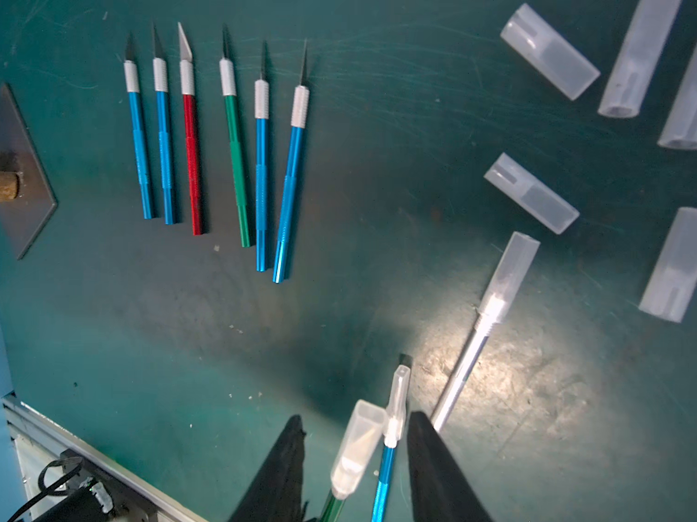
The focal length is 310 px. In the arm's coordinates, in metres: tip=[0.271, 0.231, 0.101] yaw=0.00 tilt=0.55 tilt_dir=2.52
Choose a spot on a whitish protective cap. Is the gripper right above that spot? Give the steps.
Whitish protective cap: at (403, 372)
Where the gripper would land: (424, 332)
Gap right in the picture: about -0.010 m
Gap up in the picture: about -0.024 m
Picture right, in the arm's axes = (cos(yaw), sin(yaw)) = (cos(0.00), sin(0.00)) = (1.000, 0.000)
Picture up, in the arm's axes = (-sin(yaw), cos(yaw)) = (0.000, 1.000)
Move = gap right * picture right + gap up * picture up = -0.010 * (1.000, 0.000) + (-0.024) * (0.000, 1.000) = (-0.010, -0.024) m
Target = tip + move = (0.271, 0.231) + (-0.010, -0.024) = (0.261, 0.207) m
Length of the move = sqrt((-0.010)^2 + (-0.024)^2) = 0.026 m
Lined up (within 0.02 m)? 0.026 >= 0.02, so no
